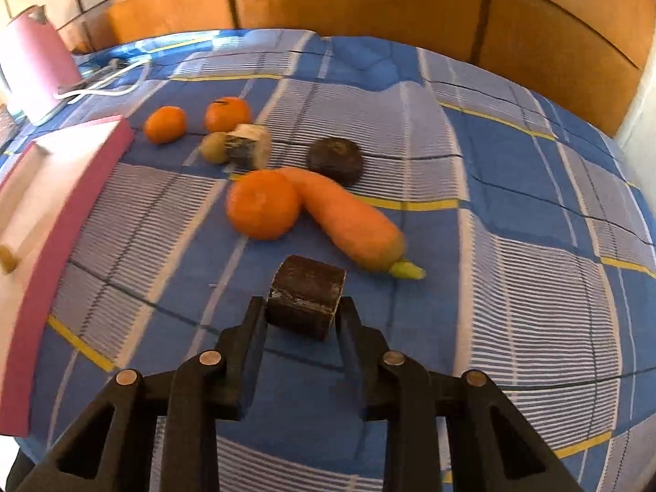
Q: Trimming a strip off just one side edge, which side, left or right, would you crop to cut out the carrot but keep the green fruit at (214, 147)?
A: right
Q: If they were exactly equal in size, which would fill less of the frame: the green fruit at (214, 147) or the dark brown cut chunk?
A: the green fruit
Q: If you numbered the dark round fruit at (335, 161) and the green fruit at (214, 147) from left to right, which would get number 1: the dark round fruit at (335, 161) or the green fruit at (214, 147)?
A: the green fruit
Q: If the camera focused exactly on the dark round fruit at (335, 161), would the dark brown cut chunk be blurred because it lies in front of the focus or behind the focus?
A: in front of the focus
